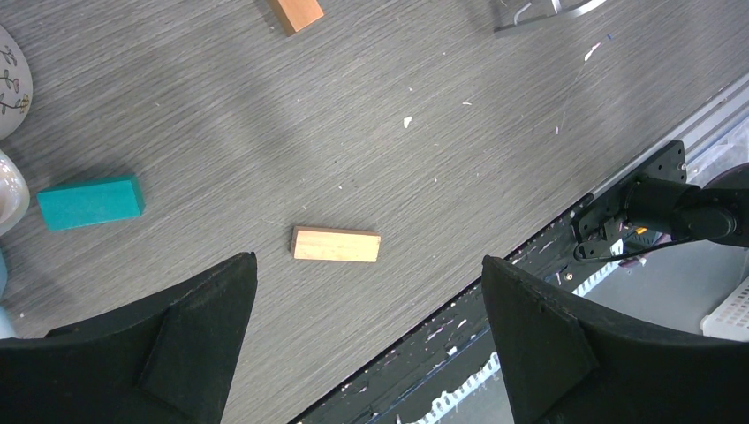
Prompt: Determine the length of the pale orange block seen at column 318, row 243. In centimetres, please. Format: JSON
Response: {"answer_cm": 7.5}

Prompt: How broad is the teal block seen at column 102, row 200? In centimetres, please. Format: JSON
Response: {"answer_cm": 2.6}

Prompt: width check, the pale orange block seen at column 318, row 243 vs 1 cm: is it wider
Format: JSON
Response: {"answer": true}

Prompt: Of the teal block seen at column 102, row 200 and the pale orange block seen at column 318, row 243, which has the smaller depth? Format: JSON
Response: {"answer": "teal block"}

